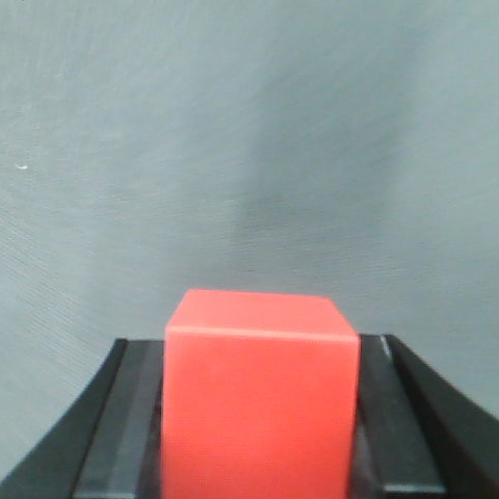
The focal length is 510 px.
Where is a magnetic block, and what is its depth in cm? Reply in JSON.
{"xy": [261, 371], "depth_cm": 9.0}
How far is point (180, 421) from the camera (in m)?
0.08
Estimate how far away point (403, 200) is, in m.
0.22
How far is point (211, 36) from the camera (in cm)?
22.1
